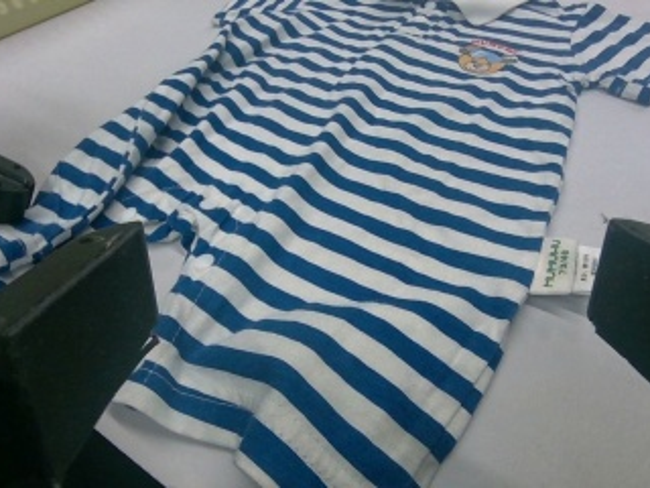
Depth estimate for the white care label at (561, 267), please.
Around 0.172 metres.

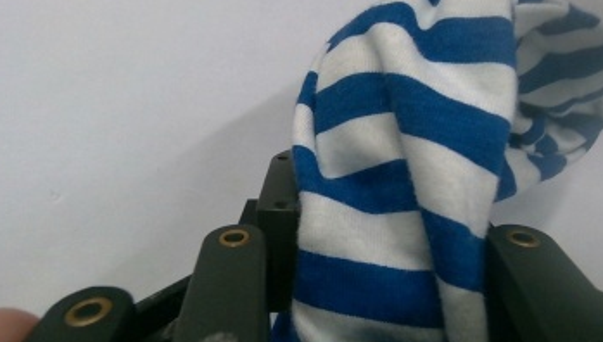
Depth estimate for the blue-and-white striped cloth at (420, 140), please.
Around 0.069 metres.

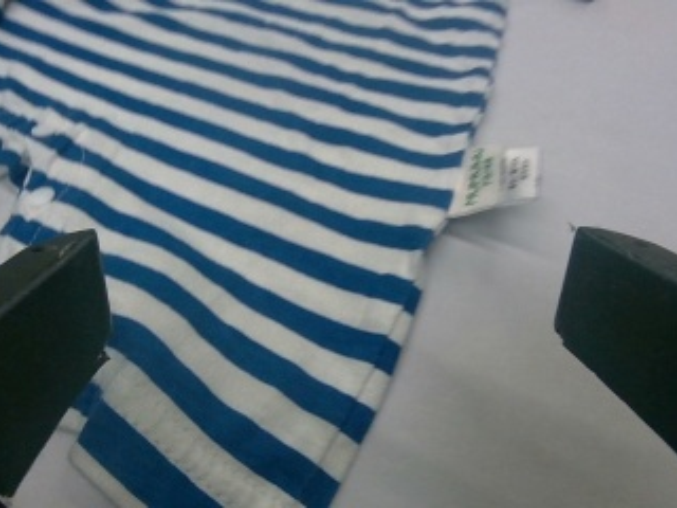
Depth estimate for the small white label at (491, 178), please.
Around 0.152 metres.

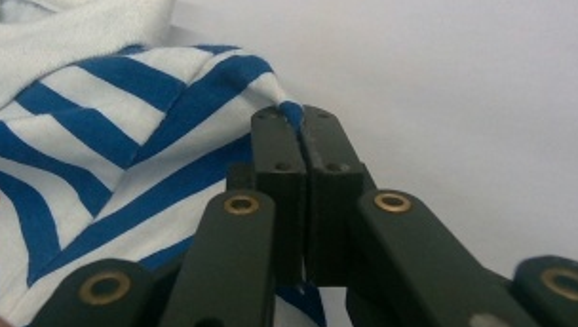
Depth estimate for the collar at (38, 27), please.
Around 0.134 metres.

